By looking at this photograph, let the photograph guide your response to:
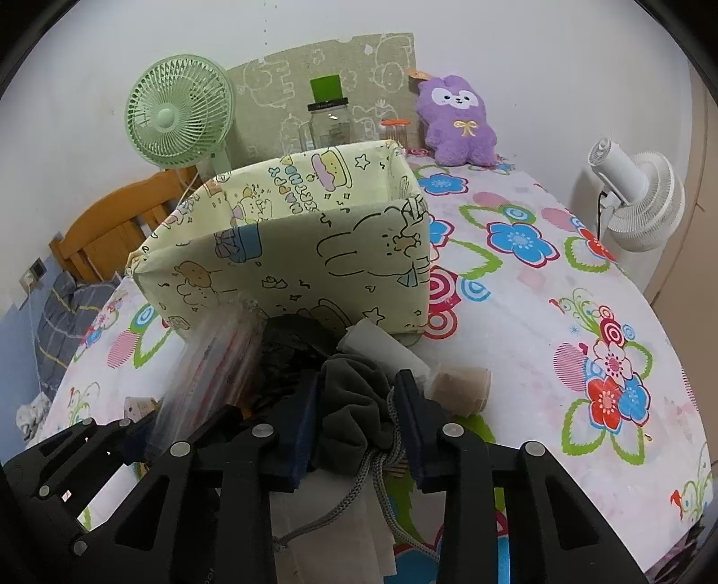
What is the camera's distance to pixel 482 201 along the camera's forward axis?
0.312 meters

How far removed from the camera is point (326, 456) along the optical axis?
10.1 centimetres

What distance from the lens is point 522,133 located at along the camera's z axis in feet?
1.536

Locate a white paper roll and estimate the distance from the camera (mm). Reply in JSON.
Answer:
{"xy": [386, 346], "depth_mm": 151}

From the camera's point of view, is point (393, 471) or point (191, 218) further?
point (191, 218)

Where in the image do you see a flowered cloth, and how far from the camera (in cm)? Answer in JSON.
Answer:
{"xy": [561, 324], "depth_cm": 16.7}

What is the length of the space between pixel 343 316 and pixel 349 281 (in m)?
0.029

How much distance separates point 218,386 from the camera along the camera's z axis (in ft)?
0.393

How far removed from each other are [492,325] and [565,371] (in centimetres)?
6.4

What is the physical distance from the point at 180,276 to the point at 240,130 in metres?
0.551

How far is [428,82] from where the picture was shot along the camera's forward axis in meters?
0.393

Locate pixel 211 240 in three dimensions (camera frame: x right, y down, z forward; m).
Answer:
(-0.075, -0.035, 0.126)

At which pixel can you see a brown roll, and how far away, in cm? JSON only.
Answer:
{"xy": [462, 387], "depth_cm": 13.1}

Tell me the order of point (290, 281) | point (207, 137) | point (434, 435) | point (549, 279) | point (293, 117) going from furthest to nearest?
point (293, 117), point (207, 137), point (549, 279), point (290, 281), point (434, 435)

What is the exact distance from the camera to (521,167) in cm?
53.2

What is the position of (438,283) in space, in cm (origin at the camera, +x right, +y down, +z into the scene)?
(6.6, -2.0, 21.8)

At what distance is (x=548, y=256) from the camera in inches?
8.71

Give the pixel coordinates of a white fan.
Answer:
(637, 198)

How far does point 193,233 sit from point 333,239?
0.522ft

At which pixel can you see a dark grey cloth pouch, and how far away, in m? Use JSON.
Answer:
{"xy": [355, 395], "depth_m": 0.112}

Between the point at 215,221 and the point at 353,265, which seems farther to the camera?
the point at 215,221

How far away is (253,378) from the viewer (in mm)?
140

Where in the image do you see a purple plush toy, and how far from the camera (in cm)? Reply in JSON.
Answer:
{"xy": [458, 121], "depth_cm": 37.7}
